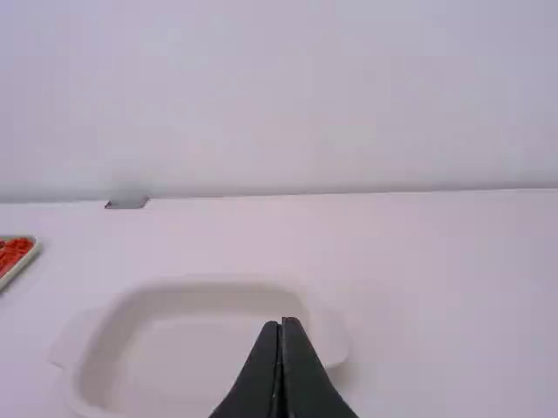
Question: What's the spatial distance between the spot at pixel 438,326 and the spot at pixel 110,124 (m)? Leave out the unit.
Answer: 0.534

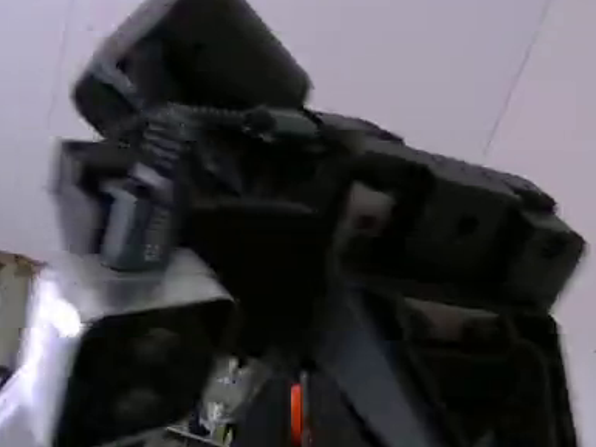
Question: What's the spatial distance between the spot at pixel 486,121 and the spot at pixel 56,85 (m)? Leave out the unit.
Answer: 0.589

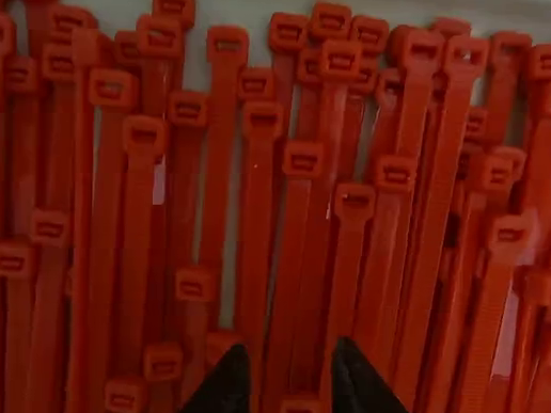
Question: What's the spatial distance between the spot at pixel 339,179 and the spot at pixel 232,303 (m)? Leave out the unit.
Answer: 0.042

